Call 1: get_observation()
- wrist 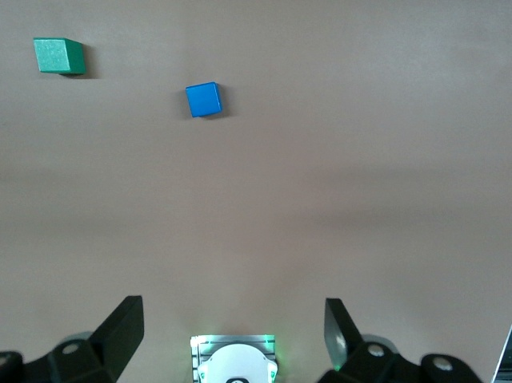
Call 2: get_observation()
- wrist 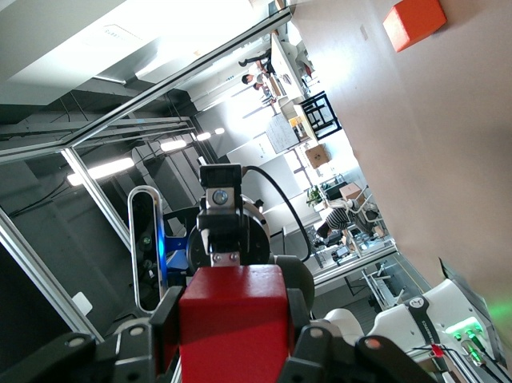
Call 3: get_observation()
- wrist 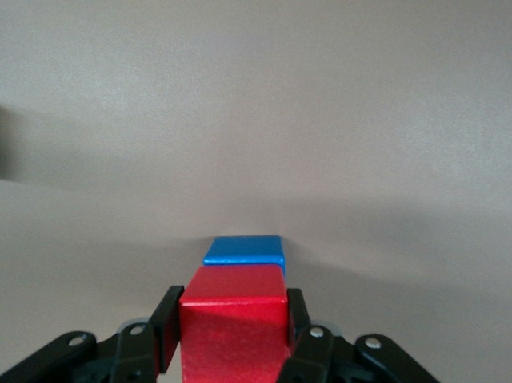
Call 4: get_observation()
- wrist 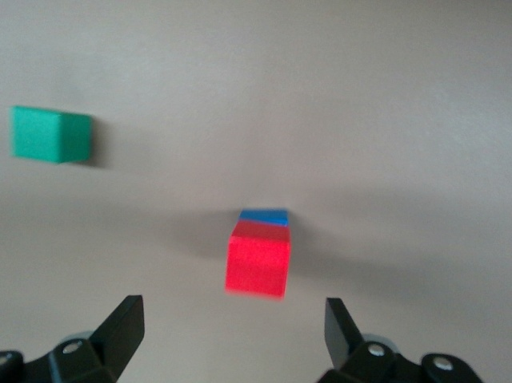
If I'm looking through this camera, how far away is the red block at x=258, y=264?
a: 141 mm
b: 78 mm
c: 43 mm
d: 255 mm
d
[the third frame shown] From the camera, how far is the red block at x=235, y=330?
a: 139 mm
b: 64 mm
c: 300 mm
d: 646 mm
a
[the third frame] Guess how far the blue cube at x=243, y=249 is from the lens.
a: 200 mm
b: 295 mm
a
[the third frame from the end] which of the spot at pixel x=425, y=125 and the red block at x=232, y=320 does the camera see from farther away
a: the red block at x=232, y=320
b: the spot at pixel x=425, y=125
b
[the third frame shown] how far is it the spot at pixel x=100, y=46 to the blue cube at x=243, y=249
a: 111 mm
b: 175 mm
b
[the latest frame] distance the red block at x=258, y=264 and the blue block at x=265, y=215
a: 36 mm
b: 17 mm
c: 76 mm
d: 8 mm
c
